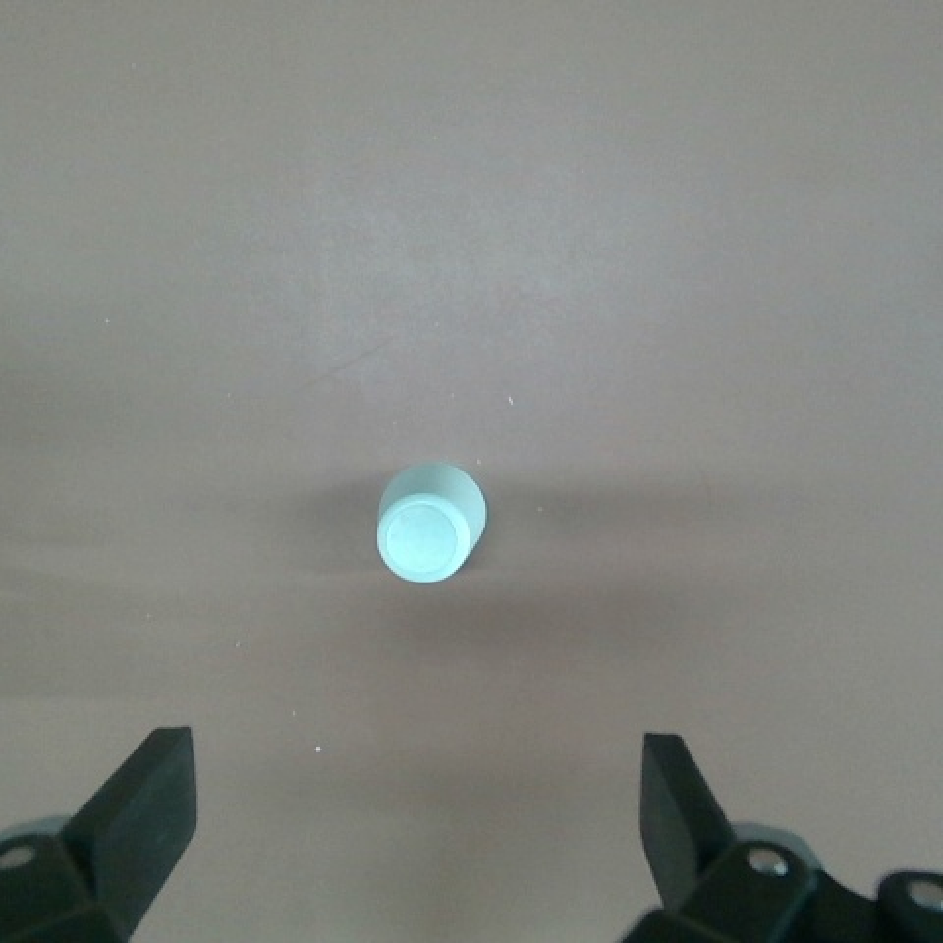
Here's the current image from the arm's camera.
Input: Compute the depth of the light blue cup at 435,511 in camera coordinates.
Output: Roughly 0.460m.
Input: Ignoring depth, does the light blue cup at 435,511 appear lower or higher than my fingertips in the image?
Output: Higher.
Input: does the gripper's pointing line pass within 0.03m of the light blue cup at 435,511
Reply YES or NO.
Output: YES.
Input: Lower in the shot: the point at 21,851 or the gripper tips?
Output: The point at 21,851.
